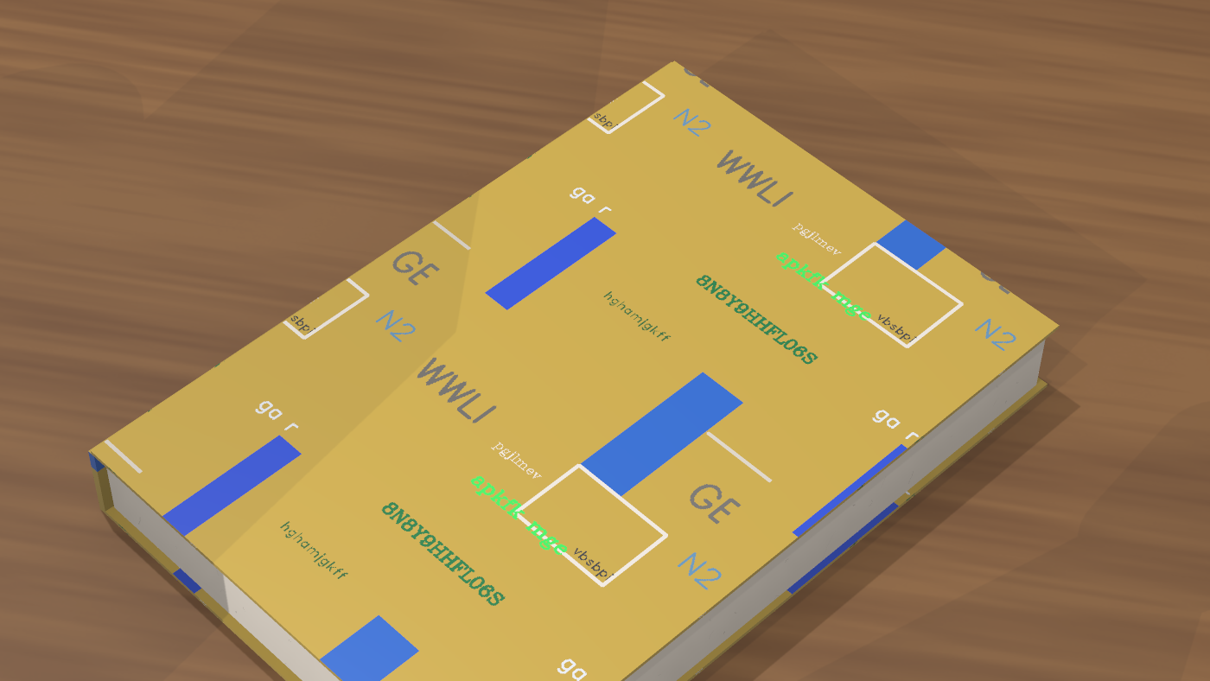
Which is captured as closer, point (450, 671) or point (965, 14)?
point (450, 671)

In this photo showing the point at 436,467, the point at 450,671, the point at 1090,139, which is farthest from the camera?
the point at 1090,139

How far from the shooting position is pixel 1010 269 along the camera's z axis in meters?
0.620

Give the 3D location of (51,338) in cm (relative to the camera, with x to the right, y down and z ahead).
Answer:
(-12.3, 0.0, 60.3)

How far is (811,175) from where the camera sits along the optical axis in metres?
0.611

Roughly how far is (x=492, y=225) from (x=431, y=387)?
4.9cm

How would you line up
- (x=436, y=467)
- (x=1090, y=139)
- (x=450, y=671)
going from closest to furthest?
(x=450, y=671) → (x=436, y=467) → (x=1090, y=139)

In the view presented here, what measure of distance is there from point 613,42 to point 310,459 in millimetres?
163

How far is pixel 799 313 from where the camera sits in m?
0.583

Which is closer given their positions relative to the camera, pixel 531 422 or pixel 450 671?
pixel 450 671

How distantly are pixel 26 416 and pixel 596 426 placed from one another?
126 mm

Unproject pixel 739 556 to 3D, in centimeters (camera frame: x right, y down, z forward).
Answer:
(2.7, 4.3, 53.9)

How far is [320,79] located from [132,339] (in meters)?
0.092

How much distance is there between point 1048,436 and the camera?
1.926 feet

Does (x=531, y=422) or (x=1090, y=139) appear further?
(x=1090, y=139)

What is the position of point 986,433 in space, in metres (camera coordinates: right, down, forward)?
(0.082, 0.020, 0.586)

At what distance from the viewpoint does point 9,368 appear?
597 millimetres

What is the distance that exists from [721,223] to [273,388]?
0.351ft

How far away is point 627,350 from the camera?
575mm

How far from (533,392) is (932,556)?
3.53 inches

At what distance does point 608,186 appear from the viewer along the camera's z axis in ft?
1.995

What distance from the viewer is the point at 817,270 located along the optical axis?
59.1 cm

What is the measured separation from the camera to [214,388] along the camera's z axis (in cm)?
56.7
